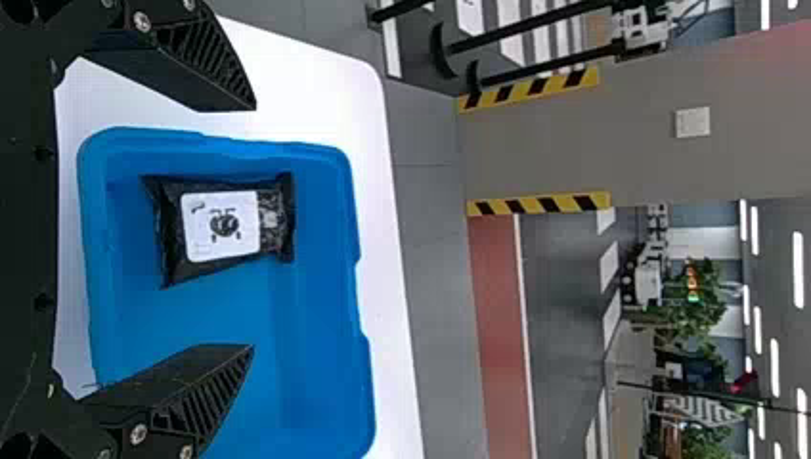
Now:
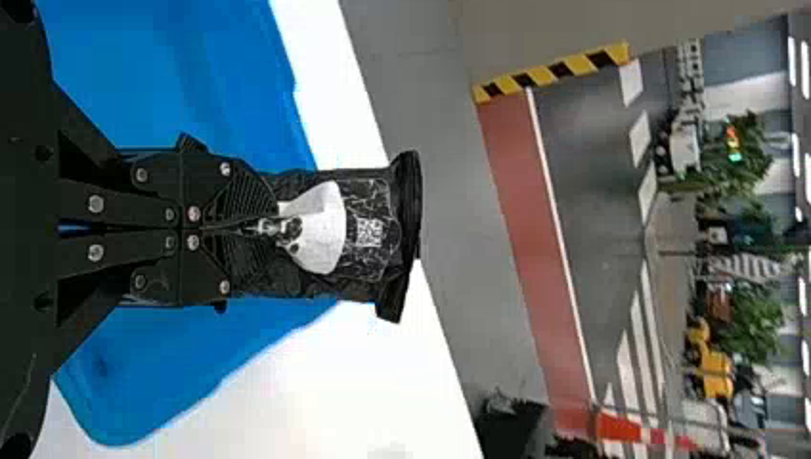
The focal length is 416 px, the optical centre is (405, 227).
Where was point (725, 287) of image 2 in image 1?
[678, 427]
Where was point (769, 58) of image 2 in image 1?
[725, 213]
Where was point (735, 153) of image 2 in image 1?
[693, 295]
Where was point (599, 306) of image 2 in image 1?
[556, 431]
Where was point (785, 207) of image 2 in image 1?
[735, 354]
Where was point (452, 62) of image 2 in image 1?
[452, 177]
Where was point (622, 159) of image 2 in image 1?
[591, 284]
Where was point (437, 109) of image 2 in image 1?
[432, 218]
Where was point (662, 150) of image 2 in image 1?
[628, 279]
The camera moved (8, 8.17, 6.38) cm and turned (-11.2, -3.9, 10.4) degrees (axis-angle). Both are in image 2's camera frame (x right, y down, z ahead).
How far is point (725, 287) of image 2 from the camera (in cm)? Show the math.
Match in image 1: (678, 427)
Lens distortion: small
Without the rotation = (678, 427) rotated by (11.2, 3.9, -10.4) degrees = (727, 289)
Parallax in x = 727 - 725 = 2 px, too small to triangulate
Depth by eye ≈ 991.3 cm
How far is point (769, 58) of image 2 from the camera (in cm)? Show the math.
Match in image 1: (725, 213)
Lens distortion: small
Without the rotation = (725, 213) rotated by (11.2, 3.9, -10.4) degrees = (771, 60)
Parallax in x = 771 - 769 = 2 px, too small to triangulate
Depth by eye ≈ 1048.0 cm
